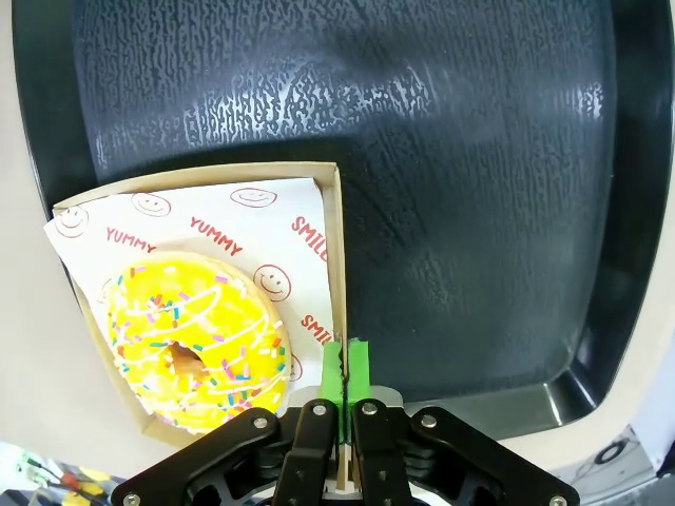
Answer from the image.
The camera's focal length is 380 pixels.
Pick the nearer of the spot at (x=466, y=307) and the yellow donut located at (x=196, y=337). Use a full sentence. The nearer to the camera, of the spot at (x=466, y=307) and the yellow donut located at (x=196, y=337), is the yellow donut located at (x=196, y=337).
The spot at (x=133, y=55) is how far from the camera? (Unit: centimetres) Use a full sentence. The estimated depth of the spot at (x=133, y=55) from the camera is 13.1 cm.
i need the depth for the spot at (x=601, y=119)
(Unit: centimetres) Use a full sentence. In camera coordinates, the spot at (x=601, y=119) has a depth of 13.8 cm.
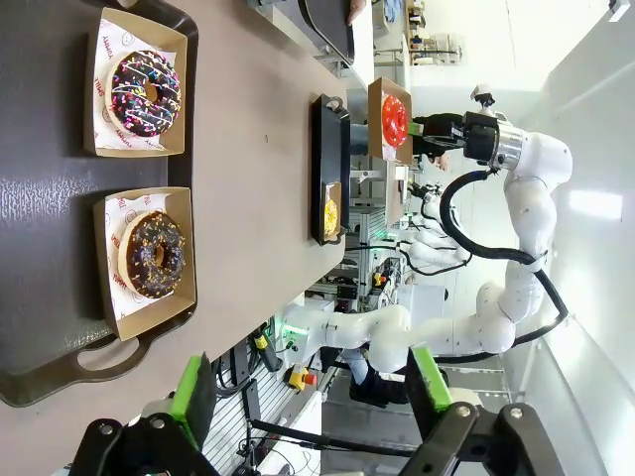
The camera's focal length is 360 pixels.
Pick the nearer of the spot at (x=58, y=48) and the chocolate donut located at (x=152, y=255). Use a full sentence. The nearer to the camera, of the spot at (x=58, y=48) and the chocolate donut located at (x=152, y=255), is the spot at (x=58, y=48).
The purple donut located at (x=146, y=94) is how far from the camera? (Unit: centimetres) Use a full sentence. The estimated depth of the purple donut located at (x=146, y=94) from the camera is 30.7 cm.
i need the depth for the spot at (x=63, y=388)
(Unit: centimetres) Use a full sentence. In camera coordinates, the spot at (x=63, y=388) has a depth of 24.6 cm.
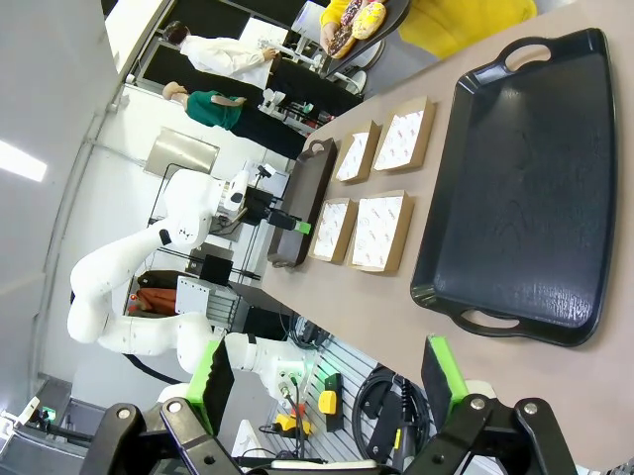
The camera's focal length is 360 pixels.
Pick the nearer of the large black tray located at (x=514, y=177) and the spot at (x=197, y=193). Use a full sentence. The nearer to the camera, of the large black tray located at (x=514, y=177) and the spot at (x=197, y=193), is the large black tray located at (x=514, y=177).
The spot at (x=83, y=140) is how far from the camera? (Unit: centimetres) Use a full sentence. The estimated depth of the spot at (x=83, y=140) from the camera is 312.7 cm.
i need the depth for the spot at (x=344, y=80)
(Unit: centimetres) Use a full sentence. In camera coordinates, the spot at (x=344, y=80) has a depth of 312.1 cm.
